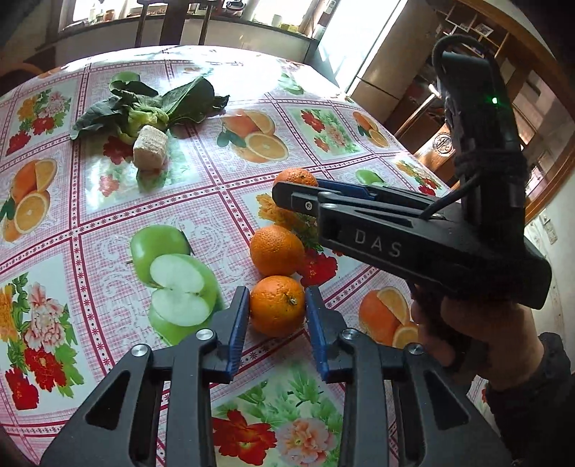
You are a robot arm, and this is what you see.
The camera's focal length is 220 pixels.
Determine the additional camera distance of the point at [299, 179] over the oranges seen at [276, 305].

That's about 61 millimeters.

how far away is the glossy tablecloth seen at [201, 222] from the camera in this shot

It's 154 millimeters away.

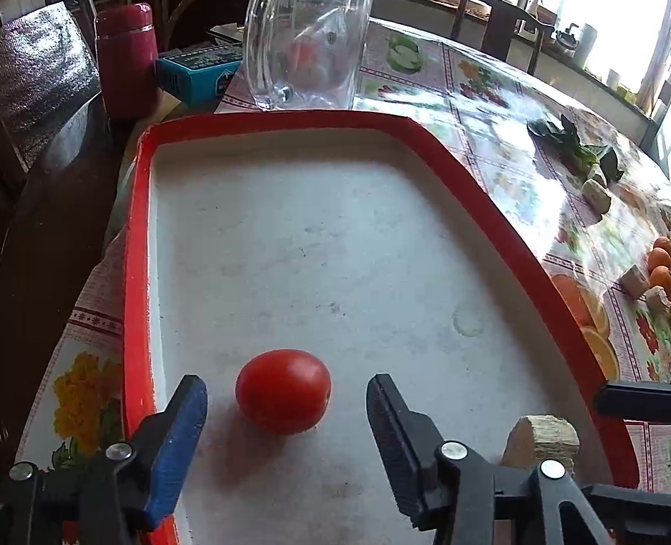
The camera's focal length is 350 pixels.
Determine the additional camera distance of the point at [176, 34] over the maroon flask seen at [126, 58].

That's about 1124 millimeters.

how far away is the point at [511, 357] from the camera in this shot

It's 172 millimeters away.

